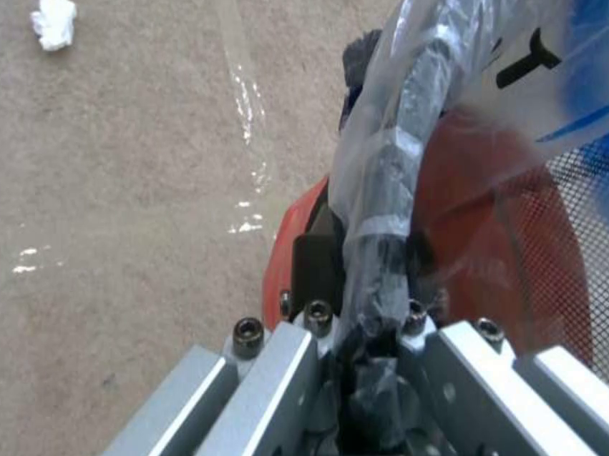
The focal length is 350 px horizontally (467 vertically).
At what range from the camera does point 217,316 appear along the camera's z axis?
1.444 feet

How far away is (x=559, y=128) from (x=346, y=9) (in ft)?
2.15

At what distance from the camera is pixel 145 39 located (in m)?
0.52

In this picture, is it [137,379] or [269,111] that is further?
[269,111]

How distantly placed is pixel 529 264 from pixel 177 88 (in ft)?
1.57

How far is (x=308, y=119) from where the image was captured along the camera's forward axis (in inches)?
23.74

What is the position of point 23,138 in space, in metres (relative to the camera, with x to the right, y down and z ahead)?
(-0.332, -0.080, 0.416)

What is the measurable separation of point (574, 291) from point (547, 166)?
0.06 metres

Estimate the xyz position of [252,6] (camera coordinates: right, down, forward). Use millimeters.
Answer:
(-95, -303, 635)

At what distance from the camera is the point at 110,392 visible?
14.65 inches

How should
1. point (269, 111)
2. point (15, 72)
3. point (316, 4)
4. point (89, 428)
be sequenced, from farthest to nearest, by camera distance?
point (316, 4), point (269, 111), point (15, 72), point (89, 428)

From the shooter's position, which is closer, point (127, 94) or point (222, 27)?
point (127, 94)

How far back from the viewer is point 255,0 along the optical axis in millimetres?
641

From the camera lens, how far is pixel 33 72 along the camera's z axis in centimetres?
44.4

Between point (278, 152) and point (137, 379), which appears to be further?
point (278, 152)

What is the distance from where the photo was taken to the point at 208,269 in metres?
0.45

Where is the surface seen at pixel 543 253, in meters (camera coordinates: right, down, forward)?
(0.138, 0.011, 0.199)

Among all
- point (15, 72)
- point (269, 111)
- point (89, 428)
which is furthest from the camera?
point (269, 111)

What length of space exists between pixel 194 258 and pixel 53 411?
0.603ft

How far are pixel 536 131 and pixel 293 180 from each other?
15.67 inches

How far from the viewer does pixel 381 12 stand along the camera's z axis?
2.615 ft

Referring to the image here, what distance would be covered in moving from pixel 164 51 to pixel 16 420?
395mm

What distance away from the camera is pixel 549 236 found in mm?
197
